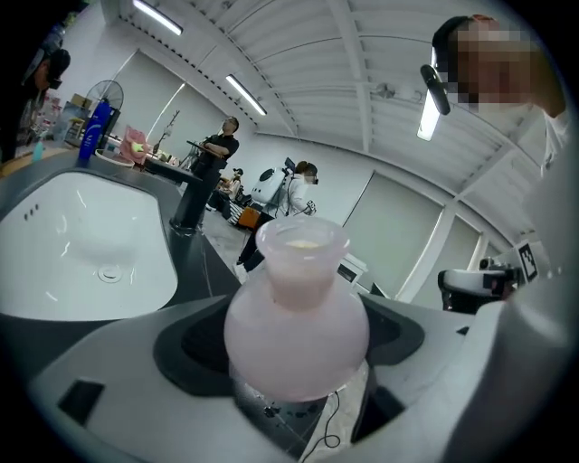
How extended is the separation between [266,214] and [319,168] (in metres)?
2.176

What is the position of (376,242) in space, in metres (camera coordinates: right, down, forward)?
(1.539, 0.225, 2.260)

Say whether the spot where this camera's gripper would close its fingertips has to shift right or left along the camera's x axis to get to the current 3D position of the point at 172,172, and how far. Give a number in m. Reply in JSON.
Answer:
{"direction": "left", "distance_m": 0.220}

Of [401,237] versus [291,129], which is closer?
[401,237]

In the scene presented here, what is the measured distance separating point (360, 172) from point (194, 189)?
118.75 inches

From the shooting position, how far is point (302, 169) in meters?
1.338

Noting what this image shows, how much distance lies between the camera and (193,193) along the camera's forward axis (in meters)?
0.244

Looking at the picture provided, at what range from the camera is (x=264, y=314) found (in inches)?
2.55

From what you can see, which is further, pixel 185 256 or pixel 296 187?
pixel 296 187

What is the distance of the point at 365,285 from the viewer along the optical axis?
2.220 metres

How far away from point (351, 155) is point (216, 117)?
3.899 meters

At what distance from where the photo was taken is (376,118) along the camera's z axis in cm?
156.1

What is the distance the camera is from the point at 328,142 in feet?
8.776

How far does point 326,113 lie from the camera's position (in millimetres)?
2082

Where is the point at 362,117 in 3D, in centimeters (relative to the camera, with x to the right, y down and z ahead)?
(102.9, -167.4, 153.6)

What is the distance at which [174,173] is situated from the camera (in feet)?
0.617

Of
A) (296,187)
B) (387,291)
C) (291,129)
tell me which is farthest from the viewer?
(291,129)

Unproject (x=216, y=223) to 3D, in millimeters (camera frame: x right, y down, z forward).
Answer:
(-1423, -126, 2376)

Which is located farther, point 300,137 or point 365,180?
point 300,137

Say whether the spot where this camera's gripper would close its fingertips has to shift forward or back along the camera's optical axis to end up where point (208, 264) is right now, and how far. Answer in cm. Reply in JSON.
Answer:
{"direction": "forward", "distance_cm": 11.5}

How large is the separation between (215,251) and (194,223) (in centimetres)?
9.0

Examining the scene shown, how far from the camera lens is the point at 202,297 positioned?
158 mm

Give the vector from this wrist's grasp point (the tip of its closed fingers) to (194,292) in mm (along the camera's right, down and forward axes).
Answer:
(-145, 33, 47)

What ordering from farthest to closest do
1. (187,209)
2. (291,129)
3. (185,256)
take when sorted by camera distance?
(291,129) > (187,209) > (185,256)

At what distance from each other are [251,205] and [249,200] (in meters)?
0.150

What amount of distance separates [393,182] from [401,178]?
0.162 metres

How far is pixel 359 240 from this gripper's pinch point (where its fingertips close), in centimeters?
261.1
